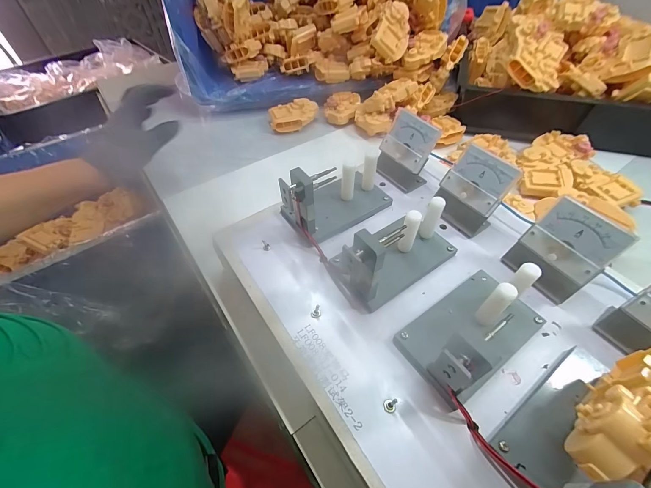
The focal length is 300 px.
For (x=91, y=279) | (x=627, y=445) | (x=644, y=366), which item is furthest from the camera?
(x=91, y=279)

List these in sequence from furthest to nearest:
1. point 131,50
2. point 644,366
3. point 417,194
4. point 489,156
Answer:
1. point 131,50
2. point 417,194
3. point 489,156
4. point 644,366

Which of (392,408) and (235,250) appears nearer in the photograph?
(392,408)

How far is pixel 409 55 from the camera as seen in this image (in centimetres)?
58.4

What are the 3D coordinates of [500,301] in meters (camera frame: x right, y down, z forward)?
(0.135, 0.044, 0.232)

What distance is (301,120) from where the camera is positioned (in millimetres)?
596

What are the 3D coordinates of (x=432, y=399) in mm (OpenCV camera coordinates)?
(85, 123, 237)

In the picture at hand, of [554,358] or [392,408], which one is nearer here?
[392,408]

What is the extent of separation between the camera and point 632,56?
1.527 feet

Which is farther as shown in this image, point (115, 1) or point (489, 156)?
point (115, 1)

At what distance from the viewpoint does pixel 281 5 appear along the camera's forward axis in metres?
0.64

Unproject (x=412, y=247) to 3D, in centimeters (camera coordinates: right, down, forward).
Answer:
(9.2, 0.4, 31.9)

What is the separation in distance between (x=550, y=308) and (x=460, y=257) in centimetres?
9.1

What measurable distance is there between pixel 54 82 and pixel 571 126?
1.48 meters

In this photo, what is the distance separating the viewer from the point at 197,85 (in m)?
0.59

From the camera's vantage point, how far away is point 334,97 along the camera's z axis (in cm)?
64.7

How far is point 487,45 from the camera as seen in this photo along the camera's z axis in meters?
0.61

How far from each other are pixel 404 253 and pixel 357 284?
2.47 inches

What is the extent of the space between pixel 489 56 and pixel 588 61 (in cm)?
16.6

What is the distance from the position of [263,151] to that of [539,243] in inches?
18.38

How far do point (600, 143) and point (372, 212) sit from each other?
1.649 ft

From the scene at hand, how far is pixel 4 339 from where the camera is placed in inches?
7.20

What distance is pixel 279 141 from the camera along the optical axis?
59.5cm
